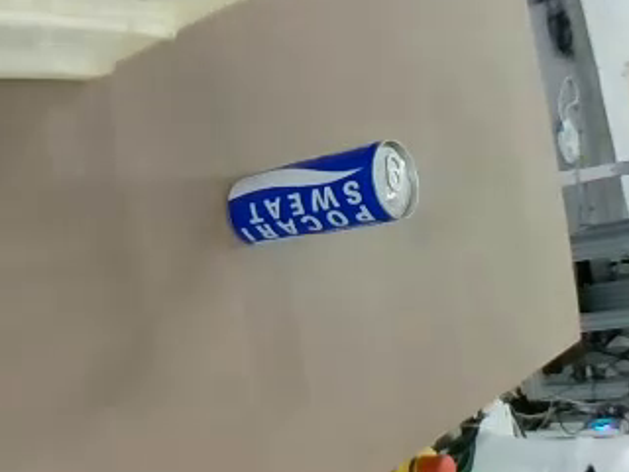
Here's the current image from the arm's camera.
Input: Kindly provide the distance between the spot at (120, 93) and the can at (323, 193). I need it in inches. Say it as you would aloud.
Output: Six inches
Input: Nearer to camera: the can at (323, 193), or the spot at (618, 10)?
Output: The can at (323, 193)
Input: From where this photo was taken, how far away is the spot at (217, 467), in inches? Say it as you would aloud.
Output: Eighteen inches
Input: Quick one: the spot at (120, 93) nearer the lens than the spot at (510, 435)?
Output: Yes
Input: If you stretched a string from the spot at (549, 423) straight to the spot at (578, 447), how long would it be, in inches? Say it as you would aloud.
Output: Eighty inches
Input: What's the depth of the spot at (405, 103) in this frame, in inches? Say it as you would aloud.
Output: Twenty-eight inches
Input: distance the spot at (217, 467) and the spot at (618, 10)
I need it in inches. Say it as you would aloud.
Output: One hundred sixty-three inches
